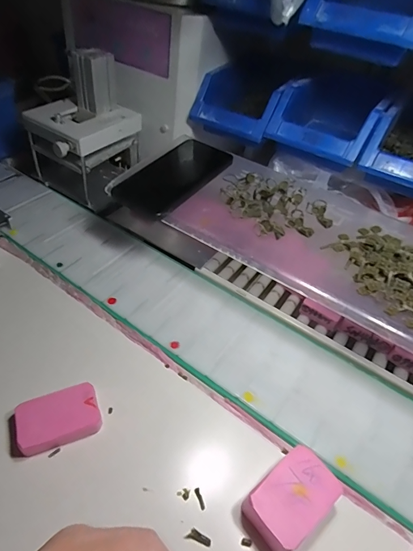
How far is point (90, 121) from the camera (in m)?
0.479
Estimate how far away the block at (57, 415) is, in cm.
32.8
